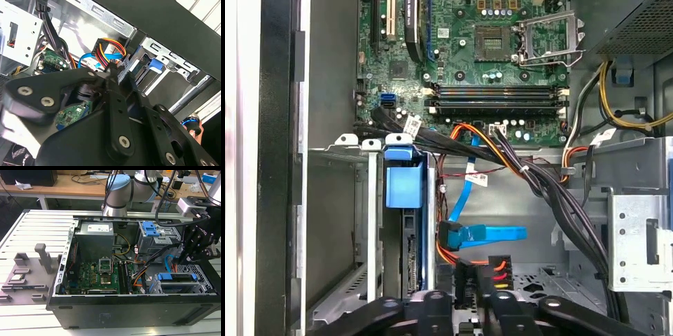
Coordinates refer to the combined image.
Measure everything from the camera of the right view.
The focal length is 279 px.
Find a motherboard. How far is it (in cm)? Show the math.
Position in the image: (491, 49)
Edge pixels: (358, 65), (567, 74)
Size in pixels = √((567 - 358)² + (74 - 65)²) = 209 px
True size ≈ 24.3 cm
Depth = focal length × true size / size in pixels = 279 × 24.3 / 209 = 32.4 cm
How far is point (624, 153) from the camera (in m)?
0.21
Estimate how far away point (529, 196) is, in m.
0.34
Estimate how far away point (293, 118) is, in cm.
16.8
